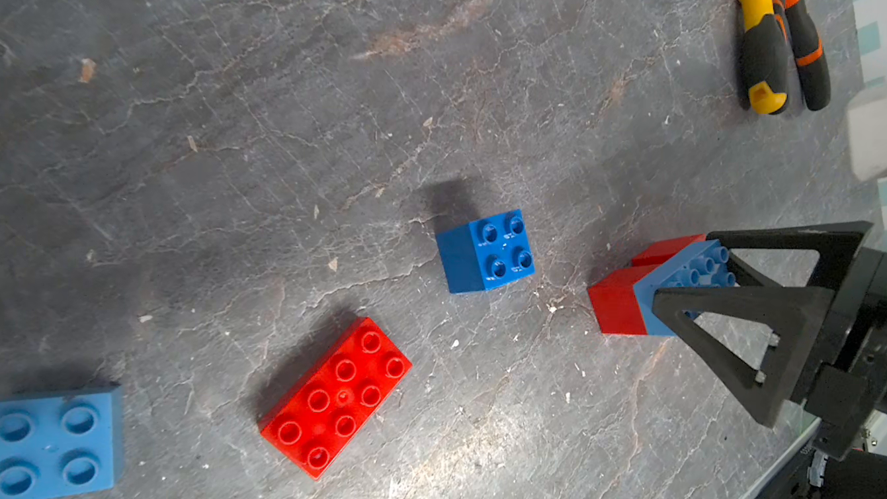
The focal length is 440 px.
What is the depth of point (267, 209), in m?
0.200
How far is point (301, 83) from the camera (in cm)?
20.8
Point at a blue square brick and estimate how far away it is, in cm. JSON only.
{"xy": [53, 437], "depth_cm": 15.0}
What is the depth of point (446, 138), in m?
0.246
